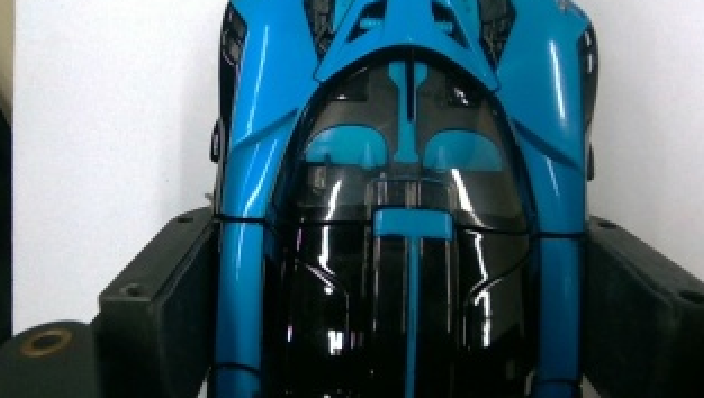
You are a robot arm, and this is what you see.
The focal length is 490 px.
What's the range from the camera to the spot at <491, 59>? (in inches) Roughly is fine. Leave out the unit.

3

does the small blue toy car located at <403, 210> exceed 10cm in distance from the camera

No

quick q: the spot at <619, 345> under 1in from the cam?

No

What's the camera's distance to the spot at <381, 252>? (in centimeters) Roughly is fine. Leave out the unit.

6

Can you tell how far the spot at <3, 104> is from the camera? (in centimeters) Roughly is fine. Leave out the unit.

21

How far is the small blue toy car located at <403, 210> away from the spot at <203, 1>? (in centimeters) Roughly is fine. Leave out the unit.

8

